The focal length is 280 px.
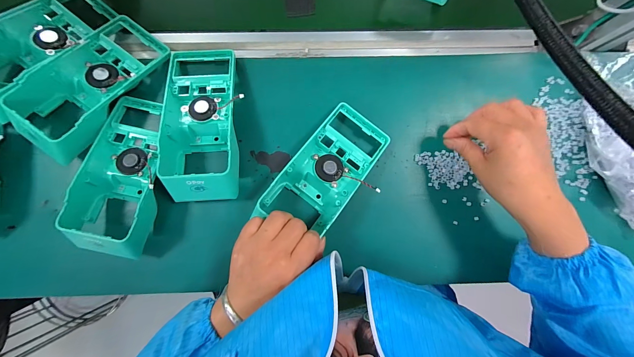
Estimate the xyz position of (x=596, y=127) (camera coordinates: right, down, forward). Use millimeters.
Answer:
(358, -65, 353)

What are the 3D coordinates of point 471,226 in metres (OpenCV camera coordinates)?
(0.199, 0.062, 0.356)

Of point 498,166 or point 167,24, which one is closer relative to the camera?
point 498,166

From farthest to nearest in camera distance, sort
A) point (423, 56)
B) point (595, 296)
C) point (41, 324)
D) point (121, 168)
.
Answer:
1. point (41, 324)
2. point (423, 56)
3. point (121, 168)
4. point (595, 296)

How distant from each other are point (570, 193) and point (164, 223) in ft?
1.739

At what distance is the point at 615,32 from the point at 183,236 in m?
0.574

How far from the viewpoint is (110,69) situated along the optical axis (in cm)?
34.2

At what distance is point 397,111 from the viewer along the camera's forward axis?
368 millimetres

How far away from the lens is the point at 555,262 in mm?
266

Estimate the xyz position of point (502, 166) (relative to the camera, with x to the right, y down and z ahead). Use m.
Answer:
(0.184, -0.012, 0.273)

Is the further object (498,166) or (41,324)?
(41,324)

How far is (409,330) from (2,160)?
1.663ft

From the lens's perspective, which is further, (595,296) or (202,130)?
(202,130)

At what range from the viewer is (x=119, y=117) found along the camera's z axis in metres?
0.345

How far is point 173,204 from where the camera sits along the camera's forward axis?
0.349 m

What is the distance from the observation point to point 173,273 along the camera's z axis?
0.350 m

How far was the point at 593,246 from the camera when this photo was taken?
26.2cm

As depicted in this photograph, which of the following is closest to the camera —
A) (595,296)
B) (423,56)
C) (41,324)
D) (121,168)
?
(595,296)

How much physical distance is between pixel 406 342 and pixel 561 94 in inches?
15.21

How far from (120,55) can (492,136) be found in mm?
437

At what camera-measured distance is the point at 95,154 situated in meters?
0.323

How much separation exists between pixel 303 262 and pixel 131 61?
0.323 m

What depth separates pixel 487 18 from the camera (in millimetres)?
389
